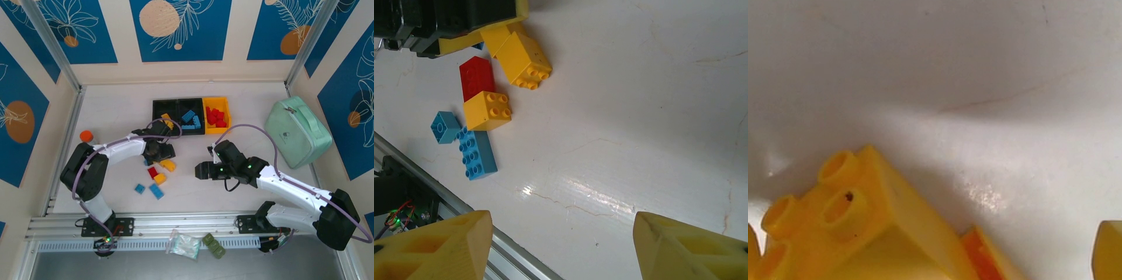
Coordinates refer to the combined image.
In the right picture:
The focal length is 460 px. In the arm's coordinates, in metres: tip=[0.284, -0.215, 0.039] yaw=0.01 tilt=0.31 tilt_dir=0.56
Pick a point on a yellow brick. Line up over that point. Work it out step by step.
Yellow brick: pixel (860, 263)
Spot straight below the gripper: (926, 246)
Gap right in the image: about -0.015 m
Gap up in the image: about 0.007 m, ignoring height (the point only appears below the landing spot because of the viewpoint)
Image right, in the arm's axes = (cos(yaw), sin(yaw)) = (cos(0.01), sin(0.01)) = (1.000, 0.010)
Image up, in the arm's axes = (-sin(yaw), cos(yaw)) = (-0.010, 1.000)
Move = gap right * image right + gap up * image up = -0.015 * (1.000, 0.010) + 0.007 * (-0.010, 1.000) = (-0.015, 0.007) m
Goal = tip + move = (0.284, -0.215) + (-0.015, 0.007) = (0.269, -0.208) m
Distance to move = sqrt((-0.015)^2 + 0.007^2) = 0.017 m
Lined up to begin with (within 0.02 m)? 0.017 < 0.02, so yes
